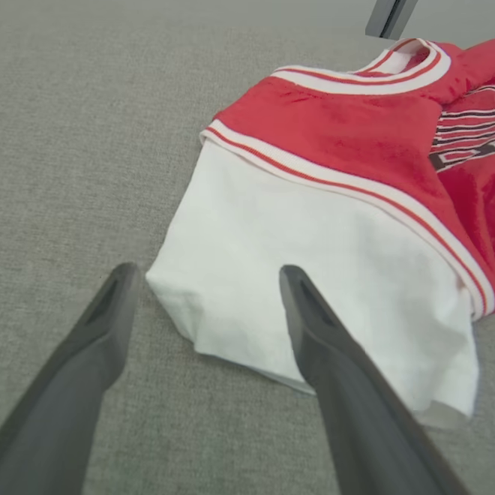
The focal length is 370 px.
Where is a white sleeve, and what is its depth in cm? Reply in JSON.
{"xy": [256, 223], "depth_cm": 16.9}
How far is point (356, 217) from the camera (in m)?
0.163
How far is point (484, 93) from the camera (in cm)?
23.6
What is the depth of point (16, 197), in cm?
17.2
